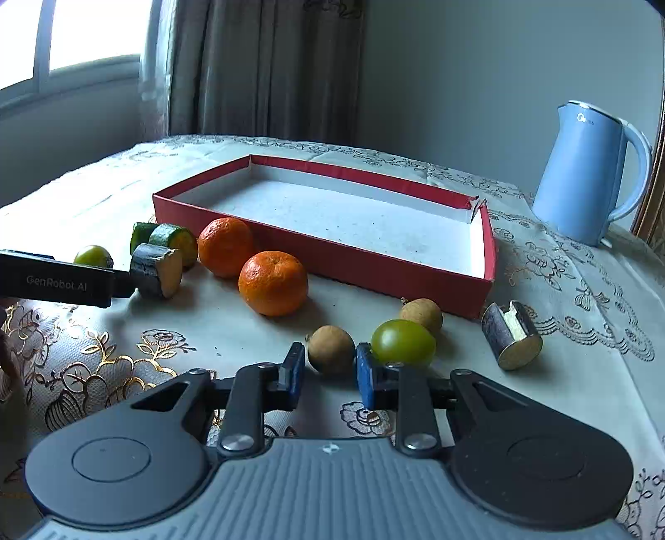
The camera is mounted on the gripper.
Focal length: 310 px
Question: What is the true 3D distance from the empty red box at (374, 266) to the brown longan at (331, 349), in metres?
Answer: approx 0.095 metres

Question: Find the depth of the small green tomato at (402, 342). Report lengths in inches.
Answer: The small green tomato at (402, 342) sits about 5.9 inches away.

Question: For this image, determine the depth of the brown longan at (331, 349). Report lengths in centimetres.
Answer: Depth: 13.0 centimetres.

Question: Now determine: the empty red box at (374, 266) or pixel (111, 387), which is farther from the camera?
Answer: The empty red box at (374, 266) is more distant.

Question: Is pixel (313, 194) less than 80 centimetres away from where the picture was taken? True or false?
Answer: true

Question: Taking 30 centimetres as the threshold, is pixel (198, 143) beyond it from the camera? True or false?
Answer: true

